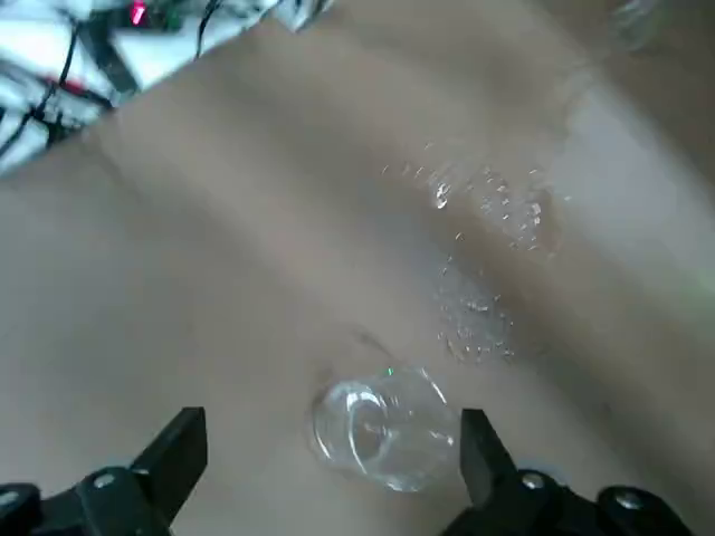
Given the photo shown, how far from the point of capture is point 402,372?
486 mm

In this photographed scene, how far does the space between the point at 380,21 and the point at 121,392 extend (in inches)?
22.85

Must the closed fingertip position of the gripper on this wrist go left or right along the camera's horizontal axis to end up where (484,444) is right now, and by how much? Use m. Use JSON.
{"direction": "right", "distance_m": 0.042}

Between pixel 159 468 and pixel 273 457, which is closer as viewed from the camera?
pixel 159 468

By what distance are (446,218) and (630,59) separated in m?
0.599

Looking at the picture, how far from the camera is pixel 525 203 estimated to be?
62.6 centimetres

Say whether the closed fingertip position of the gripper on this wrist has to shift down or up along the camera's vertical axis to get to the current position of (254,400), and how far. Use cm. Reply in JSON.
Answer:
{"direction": "down", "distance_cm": 7.2}

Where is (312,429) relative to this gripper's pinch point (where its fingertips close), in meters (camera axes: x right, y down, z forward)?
(-0.039, 0.105, 0.277)

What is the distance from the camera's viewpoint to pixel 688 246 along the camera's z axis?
0.738 metres

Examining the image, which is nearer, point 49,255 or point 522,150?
point 49,255

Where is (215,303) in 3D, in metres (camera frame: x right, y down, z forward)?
(-0.144, 0.029, 0.433)

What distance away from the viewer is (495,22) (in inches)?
28.21

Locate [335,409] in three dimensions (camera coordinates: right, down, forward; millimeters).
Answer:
(-25, 139, 447)

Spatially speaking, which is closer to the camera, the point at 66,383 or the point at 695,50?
the point at 66,383

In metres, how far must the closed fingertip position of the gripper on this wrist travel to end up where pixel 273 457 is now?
0.294

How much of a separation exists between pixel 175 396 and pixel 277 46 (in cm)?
43.3

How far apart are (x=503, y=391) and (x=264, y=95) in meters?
0.460

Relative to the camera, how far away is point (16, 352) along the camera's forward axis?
0.362m

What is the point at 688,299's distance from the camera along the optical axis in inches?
27.54

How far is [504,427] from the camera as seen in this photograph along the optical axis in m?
0.514

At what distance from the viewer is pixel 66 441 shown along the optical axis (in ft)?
1.173

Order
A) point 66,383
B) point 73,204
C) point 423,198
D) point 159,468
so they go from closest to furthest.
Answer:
point 159,468 < point 66,383 < point 73,204 < point 423,198

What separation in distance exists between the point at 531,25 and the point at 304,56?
44.5 centimetres

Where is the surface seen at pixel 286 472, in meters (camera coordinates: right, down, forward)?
(-0.070, 0.190, 0.413)

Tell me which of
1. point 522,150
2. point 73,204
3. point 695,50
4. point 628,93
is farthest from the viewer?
point 695,50

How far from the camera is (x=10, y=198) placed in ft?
1.285

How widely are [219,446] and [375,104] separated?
45.1cm
